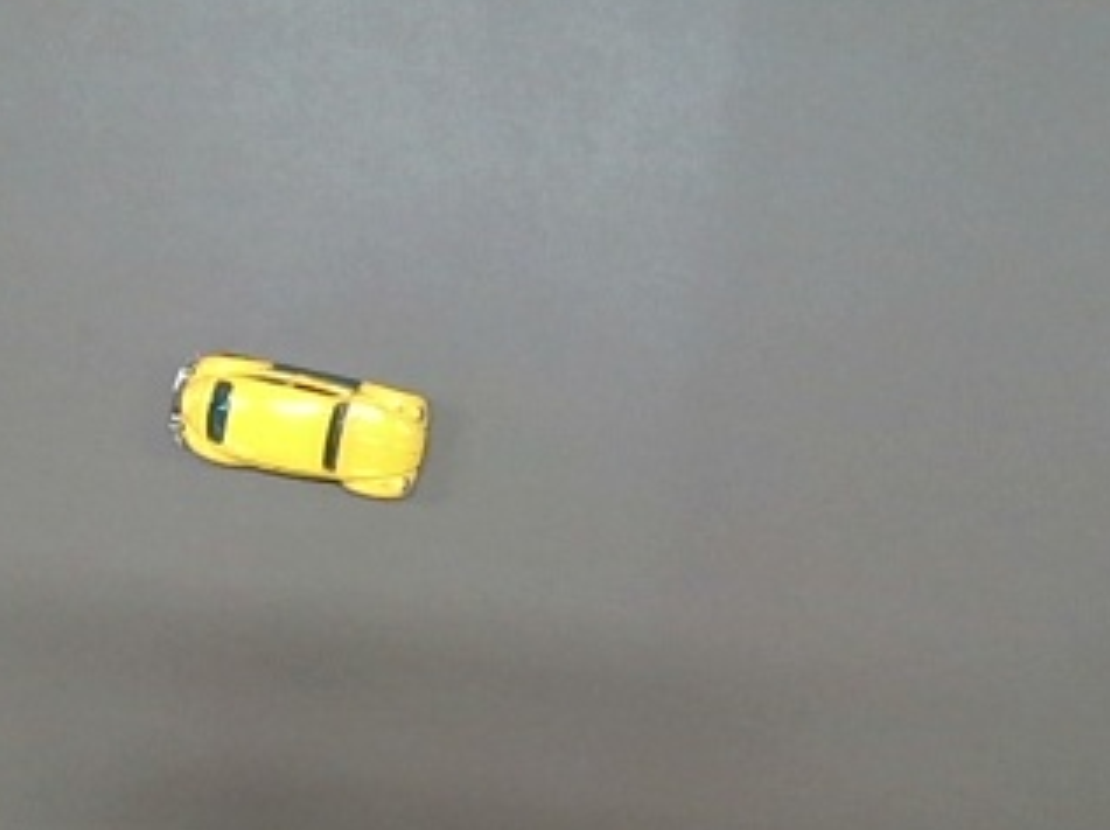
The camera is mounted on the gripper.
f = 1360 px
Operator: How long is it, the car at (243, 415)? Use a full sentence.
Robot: The actual length of the car at (243, 415) is close to 10.8 cm.
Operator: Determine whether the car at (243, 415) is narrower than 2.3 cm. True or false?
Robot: False.
